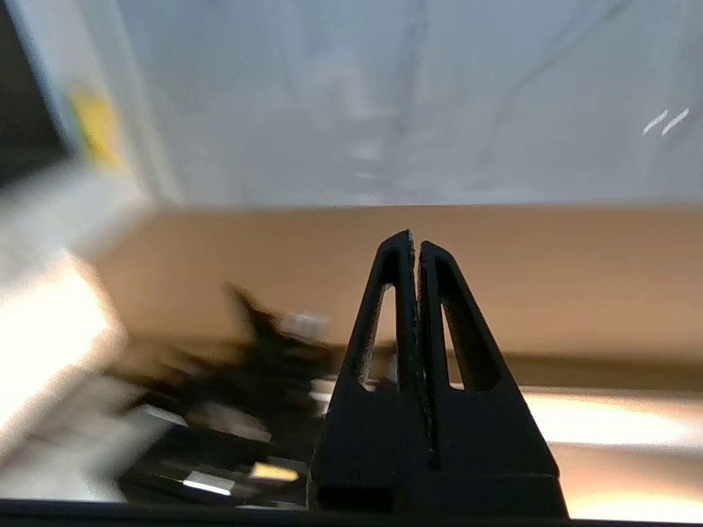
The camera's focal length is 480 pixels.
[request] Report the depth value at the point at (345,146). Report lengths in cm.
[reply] 71.4 cm, roughly.
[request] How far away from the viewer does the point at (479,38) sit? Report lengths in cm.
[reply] The depth is 60.7 cm.
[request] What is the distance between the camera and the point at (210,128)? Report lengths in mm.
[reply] Depth: 753 mm.
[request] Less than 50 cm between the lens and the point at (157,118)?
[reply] No
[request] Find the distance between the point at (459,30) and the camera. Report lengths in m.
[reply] 0.609 m, roughly.
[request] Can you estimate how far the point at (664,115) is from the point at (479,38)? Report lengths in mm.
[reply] approx 250 mm
